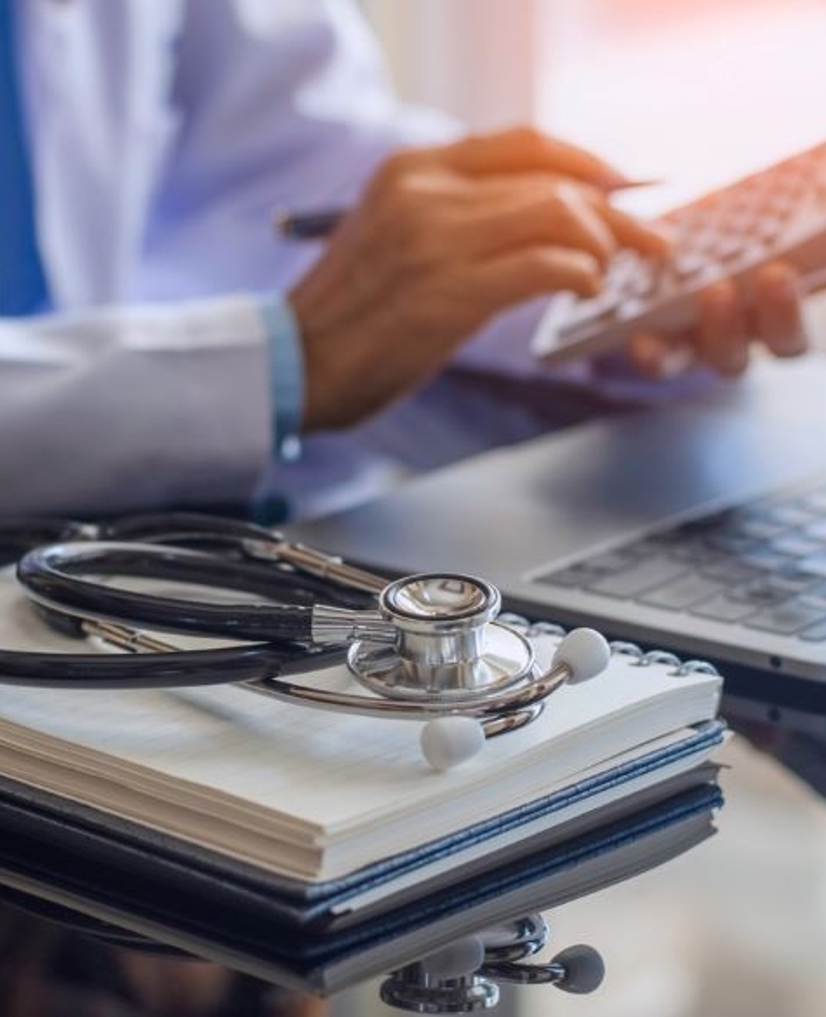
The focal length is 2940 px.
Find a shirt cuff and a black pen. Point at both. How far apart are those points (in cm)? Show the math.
Shirt cuff: at (284, 376), depth ≈ 107.7 cm
Black pen: at (333, 216), depth ≈ 120.2 cm
Difference across the image ≈ 7.2 cm
Depth difference = 120.2 - 107.7 = 12.5 cm
Total distance = √(difference across the image² + depth difference²) = √(7.2² + 12.5²) = 14.4 cm
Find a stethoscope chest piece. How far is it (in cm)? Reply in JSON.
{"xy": [442, 642], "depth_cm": 64.6}
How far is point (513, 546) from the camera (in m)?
0.870
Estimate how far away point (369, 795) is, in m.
0.616
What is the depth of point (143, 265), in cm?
142.7
